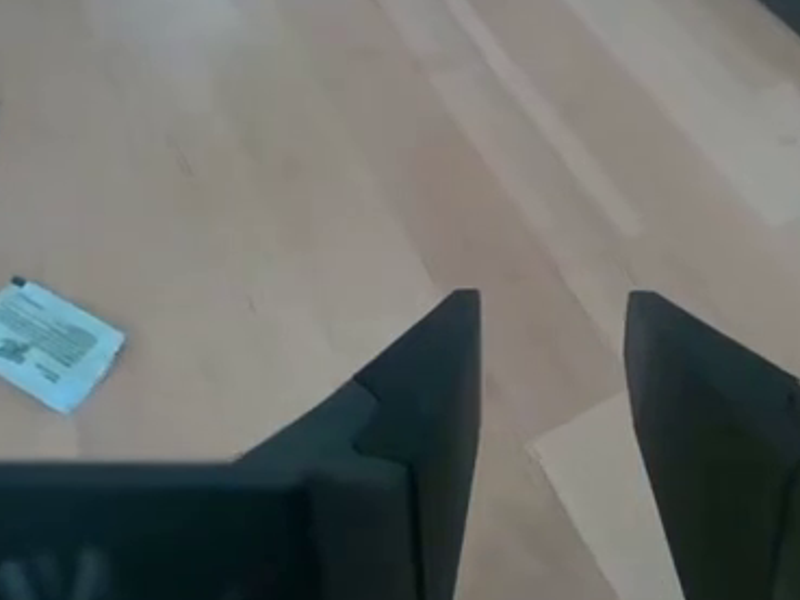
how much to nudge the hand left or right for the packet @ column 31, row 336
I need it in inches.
I'd say 7.3 inches left.
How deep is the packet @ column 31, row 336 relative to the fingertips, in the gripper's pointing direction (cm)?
It's 14.2 centimeters.
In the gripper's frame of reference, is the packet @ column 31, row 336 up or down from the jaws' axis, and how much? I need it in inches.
Move 3.1 inches down.
